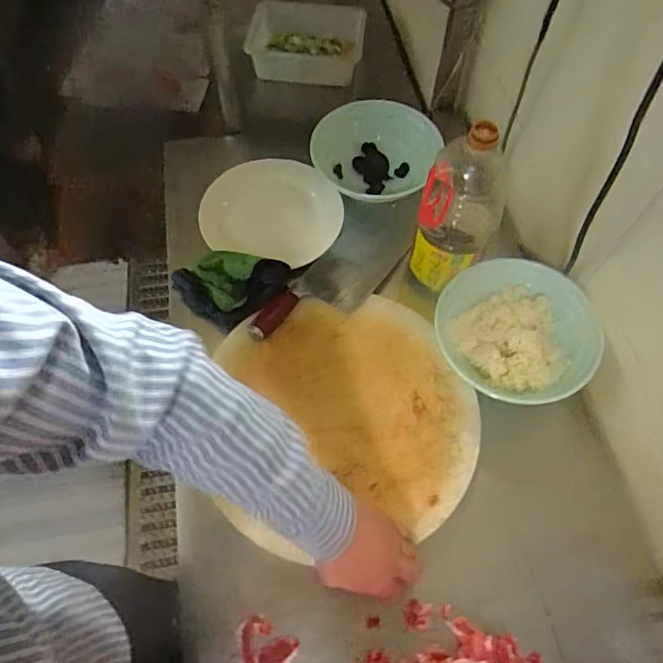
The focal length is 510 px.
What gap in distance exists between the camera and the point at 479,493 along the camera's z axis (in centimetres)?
75.8

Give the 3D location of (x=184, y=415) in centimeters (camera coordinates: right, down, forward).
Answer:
(-10.6, 6.0, 37.0)

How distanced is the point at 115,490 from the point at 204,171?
3.045 feet

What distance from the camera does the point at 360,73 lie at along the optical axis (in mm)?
1270

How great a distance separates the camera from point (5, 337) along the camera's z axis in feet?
0.811

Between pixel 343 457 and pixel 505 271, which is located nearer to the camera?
pixel 343 457

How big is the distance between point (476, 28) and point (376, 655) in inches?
38.58

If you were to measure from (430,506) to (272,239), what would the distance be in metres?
0.488

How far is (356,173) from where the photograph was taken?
954 mm

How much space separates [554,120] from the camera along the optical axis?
2.646 ft

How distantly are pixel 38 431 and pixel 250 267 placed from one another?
0.541m

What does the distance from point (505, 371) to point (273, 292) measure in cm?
36.1

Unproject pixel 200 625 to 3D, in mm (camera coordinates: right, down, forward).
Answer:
(-165, 370, 644)

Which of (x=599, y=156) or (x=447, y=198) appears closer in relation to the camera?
(x=447, y=198)

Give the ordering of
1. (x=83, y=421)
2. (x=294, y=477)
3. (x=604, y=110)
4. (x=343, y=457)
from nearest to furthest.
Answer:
(x=83, y=421) → (x=294, y=477) → (x=343, y=457) → (x=604, y=110)

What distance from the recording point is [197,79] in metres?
2.377

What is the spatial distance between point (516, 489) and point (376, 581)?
29.4cm

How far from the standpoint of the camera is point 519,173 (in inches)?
34.38

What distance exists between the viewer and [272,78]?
1.286m

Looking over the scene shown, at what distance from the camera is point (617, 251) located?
2.225ft

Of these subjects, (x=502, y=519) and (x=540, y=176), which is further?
(x=540, y=176)

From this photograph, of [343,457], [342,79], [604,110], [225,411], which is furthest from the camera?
[342,79]

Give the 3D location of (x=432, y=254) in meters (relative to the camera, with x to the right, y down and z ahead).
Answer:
(0.150, -0.115, 0.765)
